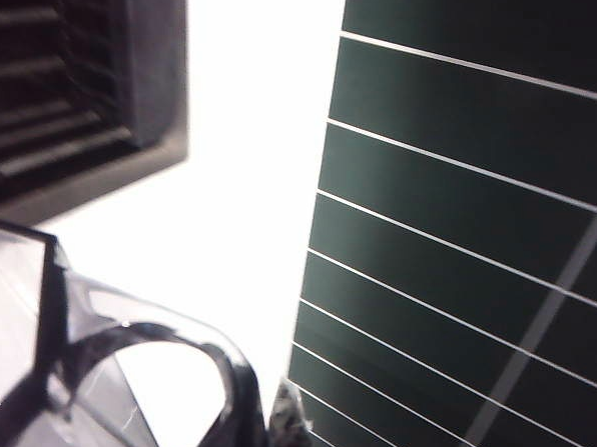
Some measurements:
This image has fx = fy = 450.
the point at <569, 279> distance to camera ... 36.3 cm.
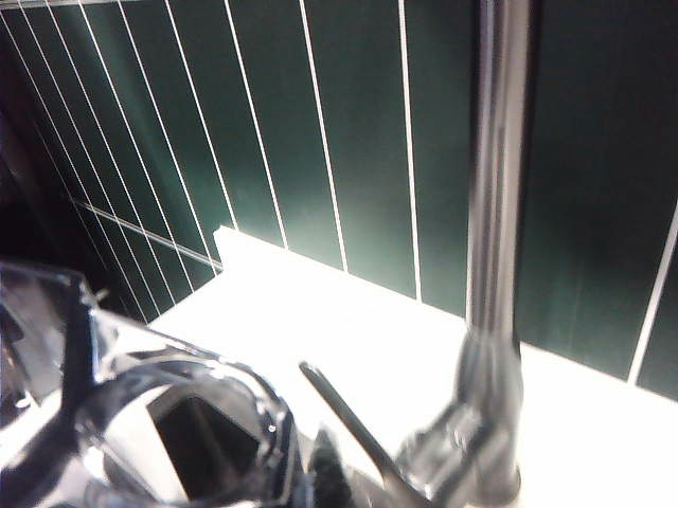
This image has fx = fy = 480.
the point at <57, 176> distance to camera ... 81.2 cm.
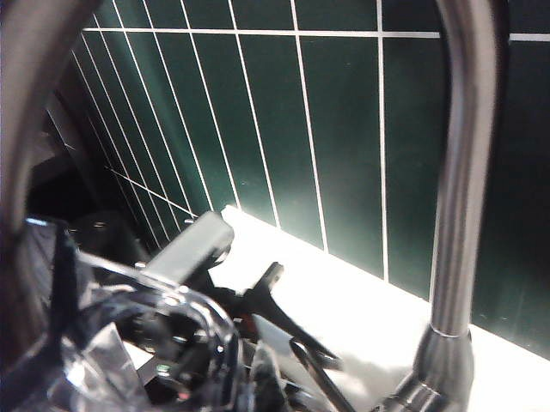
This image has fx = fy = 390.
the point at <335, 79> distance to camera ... 30.8 cm.
